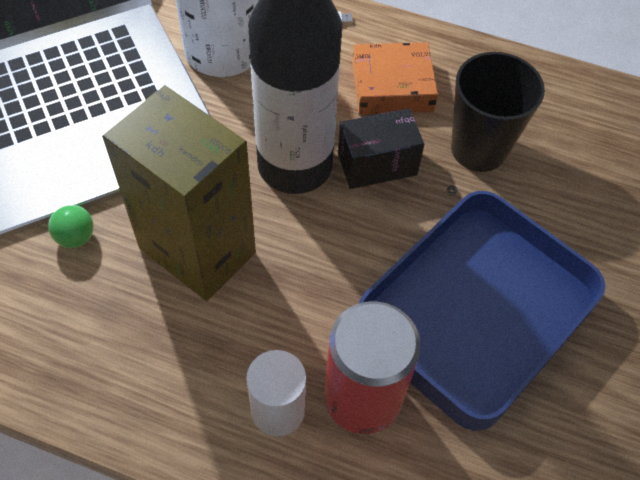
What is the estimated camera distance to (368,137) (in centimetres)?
75.0

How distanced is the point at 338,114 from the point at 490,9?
1.23m

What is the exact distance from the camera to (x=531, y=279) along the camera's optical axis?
0.73m

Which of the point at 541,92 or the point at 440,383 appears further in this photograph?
the point at 541,92

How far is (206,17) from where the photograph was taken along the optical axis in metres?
0.77

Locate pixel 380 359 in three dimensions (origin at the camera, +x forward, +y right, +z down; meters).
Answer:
(0.561, 0.043, 0.085)

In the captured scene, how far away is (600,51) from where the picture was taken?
73.18 inches

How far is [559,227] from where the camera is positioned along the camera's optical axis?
767mm

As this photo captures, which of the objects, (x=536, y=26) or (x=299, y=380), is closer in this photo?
(x=299, y=380)

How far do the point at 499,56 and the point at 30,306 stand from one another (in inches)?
19.28

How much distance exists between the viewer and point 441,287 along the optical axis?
72.6cm

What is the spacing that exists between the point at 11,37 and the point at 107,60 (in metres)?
0.11

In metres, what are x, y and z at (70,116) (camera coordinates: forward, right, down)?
(0.802, -0.253, -0.125)

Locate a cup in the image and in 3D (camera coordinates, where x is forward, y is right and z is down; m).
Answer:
(497,96), at (0.786, 0.176, -0.142)

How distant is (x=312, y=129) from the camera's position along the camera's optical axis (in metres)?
0.70

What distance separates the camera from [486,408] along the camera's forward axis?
669 millimetres

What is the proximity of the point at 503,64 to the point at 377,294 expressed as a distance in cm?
25.3

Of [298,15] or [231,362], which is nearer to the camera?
[298,15]

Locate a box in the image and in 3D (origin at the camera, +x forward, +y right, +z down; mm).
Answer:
[380, 148], at (744, 57, -86)
